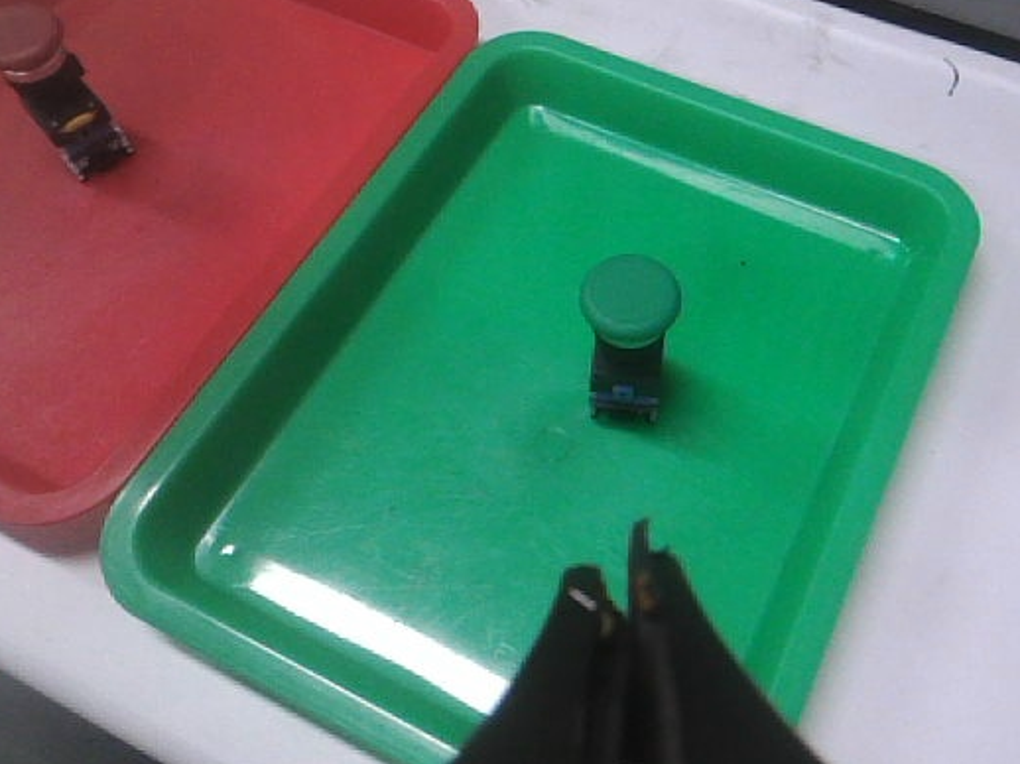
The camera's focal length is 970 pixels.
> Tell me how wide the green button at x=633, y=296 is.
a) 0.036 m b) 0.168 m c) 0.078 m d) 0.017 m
a
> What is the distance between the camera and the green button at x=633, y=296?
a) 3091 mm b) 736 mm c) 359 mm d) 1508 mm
c
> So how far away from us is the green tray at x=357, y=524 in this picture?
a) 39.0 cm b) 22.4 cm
a
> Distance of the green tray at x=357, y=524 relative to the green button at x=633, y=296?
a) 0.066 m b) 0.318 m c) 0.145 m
c
